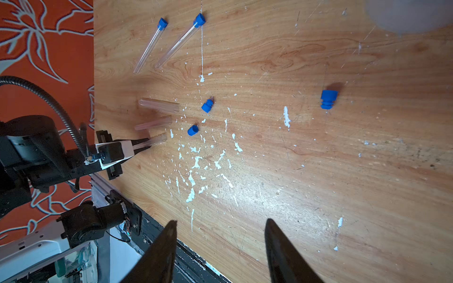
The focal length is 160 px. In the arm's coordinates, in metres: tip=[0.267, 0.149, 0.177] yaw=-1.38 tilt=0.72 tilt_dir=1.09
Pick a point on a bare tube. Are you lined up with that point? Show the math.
Bare tube: at (162, 121)
Spot straight below the gripper: (287, 171)
Gap right in the picture ~ -0.282 m
Gap up in the picture ~ 0.076 m
Picture right, in the arm's axes = (cos(yaw), sin(yaw)) = (cos(-1.38), sin(-1.38)) = (0.190, -0.982)
Picture up, in the arm's axes = (-sin(yaw), cos(yaw)) = (0.982, 0.190)
Move = gap right * picture right + gap up * picture up = -0.282 * (0.190, -0.982) + 0.076 * (0.982, 0.190) = (0.021, 0.291) m
Target = tip + move = (0.267, 0.149) + (0.021, 0.291) = (0.288, 0.440) m
Length of the move = sqrt(0.021**2 + 0.291**2) = 0.292 m
Lined up (within 0.02 m)? 0.292 >= 0.02, so no
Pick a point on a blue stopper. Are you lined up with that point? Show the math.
Blue stopper: at (329, 94)
Spot straight below the gripper: (287, 171)
Gap right in the picture ~ 0.049 m
Gap up in the picture ~ 0.095 m
Picture right, in the arm's axes = (cos(yaw), sin(yaw)) = (cos(-1.38), sin(-1.38)) = (0.190, -0.982)
Picture up, in the arm's axes = (-sin(yaw), cos(yaw)) = (0.982, 0.190)
Move = gap right * picture right + gap up * picture up = 0.049 * (0.190, -0.982) + 0.095 * (0.982, 0.190) = (0.103, -0.030) m
Target = tip + move = (0.267, 0.149) + (0.103, -0.030) = (0.370, 0.119) m
Length of the move = sqrt(0.103**2 + (-0.030)**2) = 0.107 m
Lined up (within 0.02 m)? 0.107 >= 0.02, so no
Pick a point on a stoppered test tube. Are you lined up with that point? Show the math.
Stoppered test tube: at (162, 22)
Spot straight below the gripper: (287, 171)
Gap right in the picture ~ -0.264 m
Gap up in the picture ~ 0.279 m
Picture right, in the arm's axes = (cos(yaw), sin(yaw)) = (cos(-1.38), sin(-1.38)) = (0.190, -0.982)
Picture up, in the arm's axes = (-sin(yaw), cos(yaw)) = (0.982, 0.190)
Move = gap right * picture right + gap up * picture up = -0.264 * (0.190, -0.982) + 0.279 * (0.982, 0.190) = (0.224, 0.312) m
Target = tip + move = (0.267, 0.149) + (0.224, 0.312) = (0.491, 0.461) m
Length of the move = sqrt(0.224**2 + 0.312**2) = 0.384 m
Lined up (within 0.02 m)? 0.384 >= 0.02, so no
